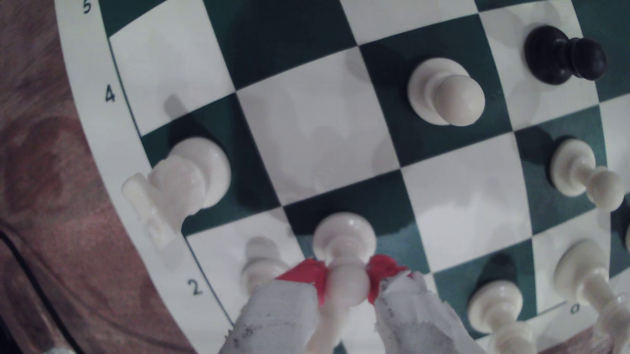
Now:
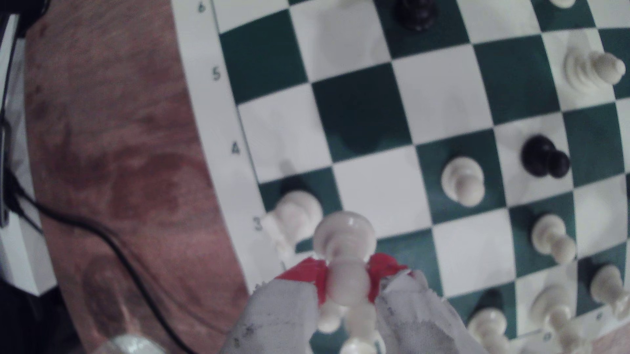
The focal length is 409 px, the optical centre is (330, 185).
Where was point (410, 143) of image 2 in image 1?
[354, 44]
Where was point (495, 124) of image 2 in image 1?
[481, 9]
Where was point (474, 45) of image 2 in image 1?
out of view
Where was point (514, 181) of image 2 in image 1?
[518, 92]
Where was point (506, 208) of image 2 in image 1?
[512, 133]
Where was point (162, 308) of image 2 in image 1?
[77, 315]
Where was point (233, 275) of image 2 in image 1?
[135, 268]
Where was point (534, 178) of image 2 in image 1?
[547, 86]
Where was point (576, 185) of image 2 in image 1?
[602, 98]
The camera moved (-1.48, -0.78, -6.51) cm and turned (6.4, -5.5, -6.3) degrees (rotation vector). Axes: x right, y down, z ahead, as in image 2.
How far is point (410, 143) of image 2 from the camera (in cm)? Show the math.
Same point in image 1: (354, 44)
Lens distortion: too large to triangulate
Depth ≈ 17.4 cm
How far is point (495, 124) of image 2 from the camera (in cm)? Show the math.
Same point in image 1: (481, 9)
Lens distortion: too large to triangulate
Depth ≈ 16.5 cm
